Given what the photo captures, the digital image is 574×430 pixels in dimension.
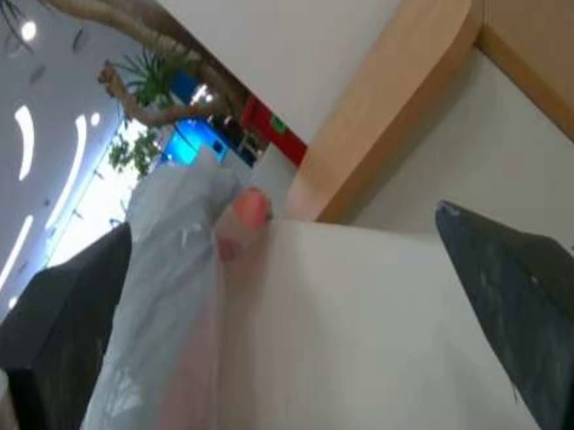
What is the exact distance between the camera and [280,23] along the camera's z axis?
2.498ft

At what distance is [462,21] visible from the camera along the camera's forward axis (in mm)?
311

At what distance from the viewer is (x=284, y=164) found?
3.906 ft

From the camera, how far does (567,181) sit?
0.361 m

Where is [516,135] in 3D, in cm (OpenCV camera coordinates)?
(18.2, -4.8, 35.0)

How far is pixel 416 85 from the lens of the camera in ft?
1.121

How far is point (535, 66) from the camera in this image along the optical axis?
32.6 centimetres

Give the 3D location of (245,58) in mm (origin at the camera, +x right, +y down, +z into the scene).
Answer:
(-83, -232, 820)

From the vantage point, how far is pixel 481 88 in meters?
0.336

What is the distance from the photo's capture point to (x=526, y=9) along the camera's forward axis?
0.389 m

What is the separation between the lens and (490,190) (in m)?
0.381

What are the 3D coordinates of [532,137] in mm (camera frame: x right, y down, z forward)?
(193, -46, 348)
